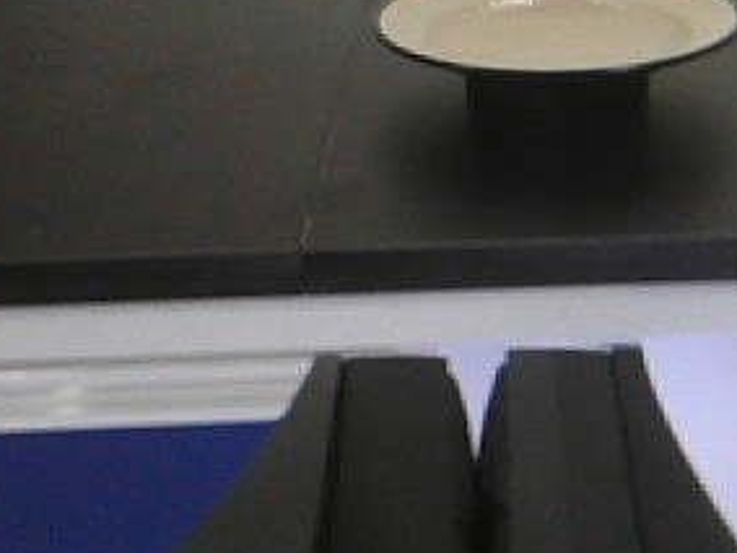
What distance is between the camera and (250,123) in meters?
0.768

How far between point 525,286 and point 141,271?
7.17 inches

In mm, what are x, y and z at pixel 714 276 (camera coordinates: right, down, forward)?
(164, 1, 603)

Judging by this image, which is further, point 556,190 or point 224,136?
point 224,136

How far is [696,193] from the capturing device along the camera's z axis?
0.638 metres

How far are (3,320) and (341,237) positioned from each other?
0.169m

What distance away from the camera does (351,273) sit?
2.018ft

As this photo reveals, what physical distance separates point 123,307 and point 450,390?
53.5 cm

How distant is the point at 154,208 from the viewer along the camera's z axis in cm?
66.8

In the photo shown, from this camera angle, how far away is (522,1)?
2.697ft

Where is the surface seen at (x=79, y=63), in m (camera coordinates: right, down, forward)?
(-0.198, -0.147, 0.890)

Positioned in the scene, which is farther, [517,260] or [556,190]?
[556,190]

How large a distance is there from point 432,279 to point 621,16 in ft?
0.913

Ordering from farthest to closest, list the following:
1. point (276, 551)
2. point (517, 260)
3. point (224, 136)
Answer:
point (224, 136) > point (517, 260) > point (276, 551)

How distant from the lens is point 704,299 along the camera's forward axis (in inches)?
24.08

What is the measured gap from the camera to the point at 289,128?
755 mm

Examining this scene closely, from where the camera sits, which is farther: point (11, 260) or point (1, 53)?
point (1, 53)

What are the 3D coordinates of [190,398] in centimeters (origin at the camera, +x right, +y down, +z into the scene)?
(-8.9, 6.1, 67.5)

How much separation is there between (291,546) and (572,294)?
0.534m

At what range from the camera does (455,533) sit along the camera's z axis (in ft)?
0.326

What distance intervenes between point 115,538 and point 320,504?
642 mm

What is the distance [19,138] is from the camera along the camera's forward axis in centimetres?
77.0

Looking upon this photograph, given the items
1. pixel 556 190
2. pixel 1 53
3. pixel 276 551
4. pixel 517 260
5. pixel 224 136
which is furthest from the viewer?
pixel 1 53
